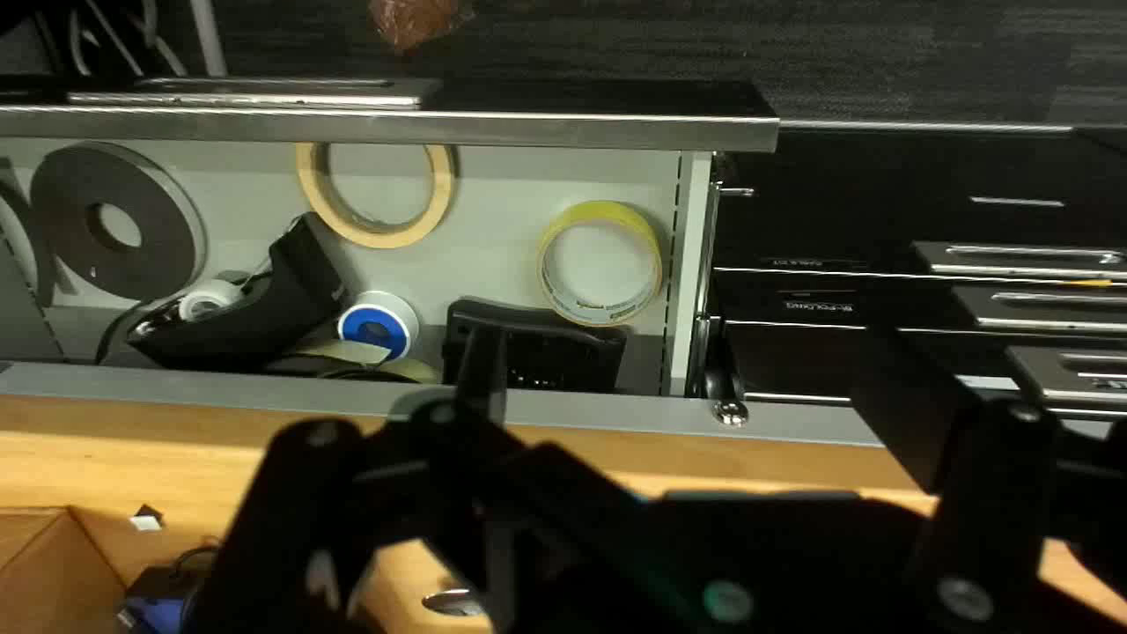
### When the blue-and-white spool is spotted before the yellow roll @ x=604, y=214 during a straight side-to-side glance across the photo, toward which side, left or right, is the glance moving?
right

### Suppose the picture is shown in a mirror. Does the blue-and-white spool then appear on the right?
yes

